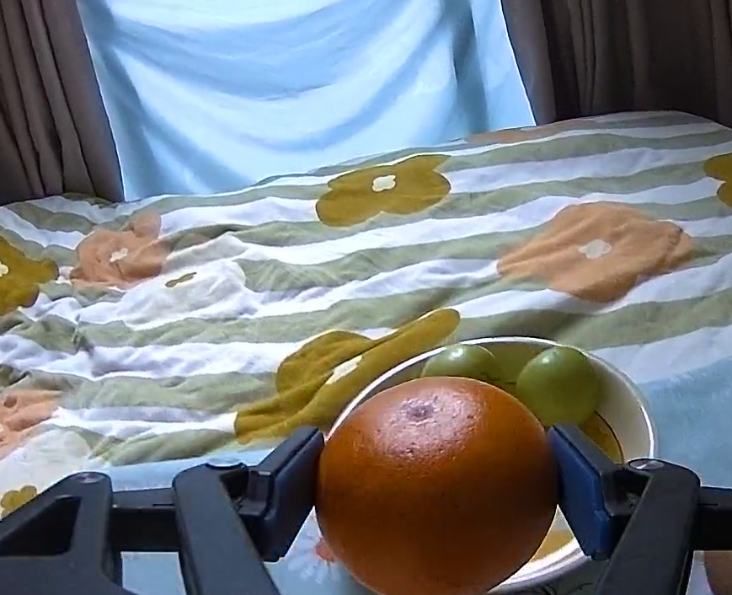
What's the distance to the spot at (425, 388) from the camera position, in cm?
13.4 cm.
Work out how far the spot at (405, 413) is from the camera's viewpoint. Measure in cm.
12.8 cm.
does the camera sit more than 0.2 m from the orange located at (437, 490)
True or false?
False.
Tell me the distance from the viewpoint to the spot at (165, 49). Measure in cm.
151.2 cm.
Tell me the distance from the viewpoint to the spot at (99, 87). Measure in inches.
61.2 in.
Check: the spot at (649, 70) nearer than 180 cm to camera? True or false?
True.
